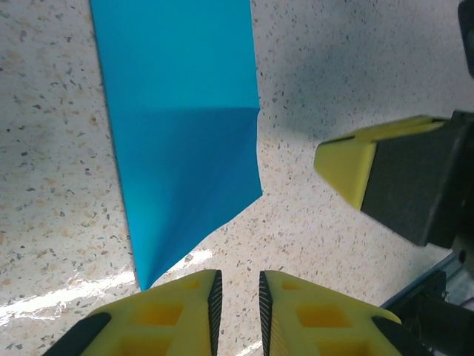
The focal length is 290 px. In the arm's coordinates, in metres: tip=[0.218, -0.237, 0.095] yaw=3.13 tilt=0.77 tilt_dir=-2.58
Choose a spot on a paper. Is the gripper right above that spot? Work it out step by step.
Paper: at (178, 58)
Spot straight below the gripper: (144, 229)
Offset right in the image: about 0.022 m
Offset up in the image: about 0.095 m
Image right, in the arm's axes = (cos(yaw), sin(yaw)) = (cos(3.13), sin(3.13)) = (-1.000, 0.012)
Image up, in the arm's axes = (-sin(yaw), cos(yaw)) = (-0.012, -1.000)
Move = offset right * image right + offset up * image up = 0.022 * (-1.000, 0.012) + 0.095 * (-0.012, -1.000) = (-0.023, -0.095) m
Target = tip + move = (0.218, -0.237) + (-0.023, -0.095) = (0.195, -0.332) m
Length of the move = sqrt((-0.023)^2 + (-0.095)^2) = 0.098 m
Lined up (within 0.02 m)? 0.098 >= 0.02, so no
